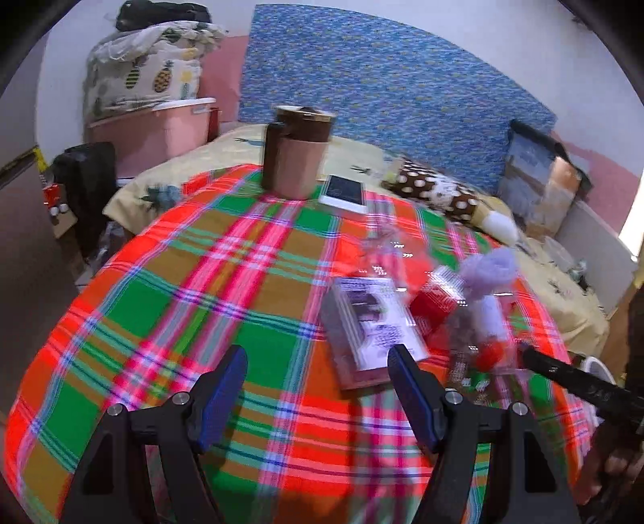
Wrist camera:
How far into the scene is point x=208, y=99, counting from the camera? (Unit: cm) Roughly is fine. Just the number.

78

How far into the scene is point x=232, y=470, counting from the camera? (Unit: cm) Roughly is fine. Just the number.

10

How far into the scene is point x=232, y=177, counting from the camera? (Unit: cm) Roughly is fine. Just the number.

36

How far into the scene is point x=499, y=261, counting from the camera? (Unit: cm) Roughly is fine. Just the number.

15

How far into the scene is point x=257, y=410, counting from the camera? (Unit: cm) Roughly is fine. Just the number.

13

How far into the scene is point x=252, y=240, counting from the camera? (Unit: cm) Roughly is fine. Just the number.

25

